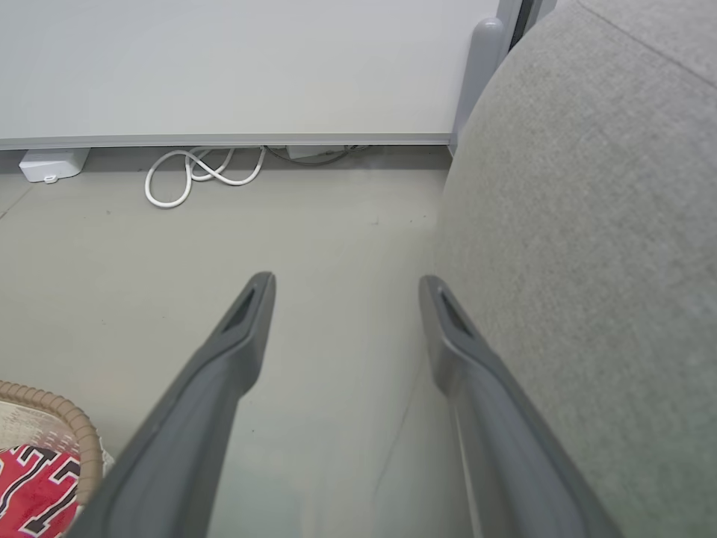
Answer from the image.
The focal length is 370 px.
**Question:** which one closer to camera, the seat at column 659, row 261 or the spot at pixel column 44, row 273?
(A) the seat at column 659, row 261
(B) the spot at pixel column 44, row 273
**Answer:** A

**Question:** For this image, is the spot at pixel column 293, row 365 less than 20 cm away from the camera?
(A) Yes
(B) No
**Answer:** B

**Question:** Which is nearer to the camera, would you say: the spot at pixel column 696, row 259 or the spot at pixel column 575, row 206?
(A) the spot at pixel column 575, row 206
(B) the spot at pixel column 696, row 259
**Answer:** B

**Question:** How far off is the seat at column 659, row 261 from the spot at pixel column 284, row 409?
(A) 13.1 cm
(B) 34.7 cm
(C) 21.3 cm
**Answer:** B

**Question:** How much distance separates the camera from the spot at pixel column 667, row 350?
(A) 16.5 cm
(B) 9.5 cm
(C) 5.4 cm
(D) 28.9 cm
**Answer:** B

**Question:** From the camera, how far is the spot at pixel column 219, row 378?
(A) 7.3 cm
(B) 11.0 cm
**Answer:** A

